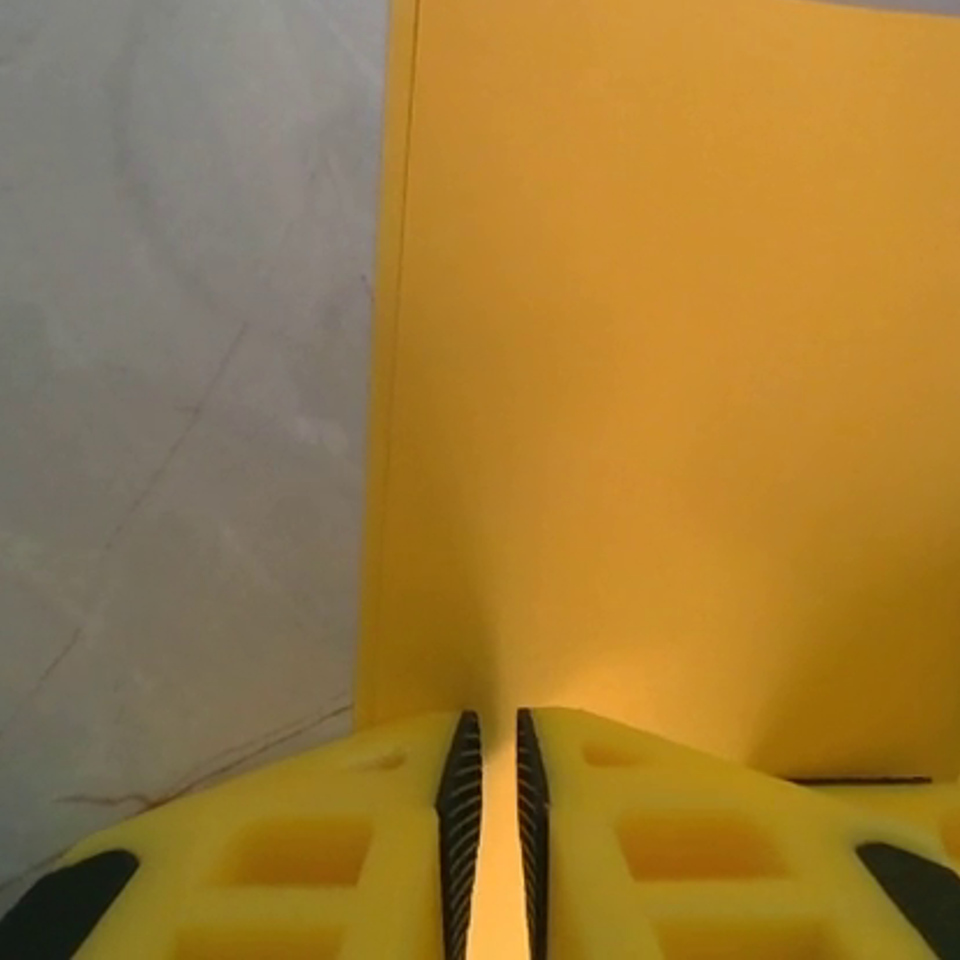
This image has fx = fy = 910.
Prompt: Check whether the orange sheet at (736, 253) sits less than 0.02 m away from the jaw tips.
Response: No

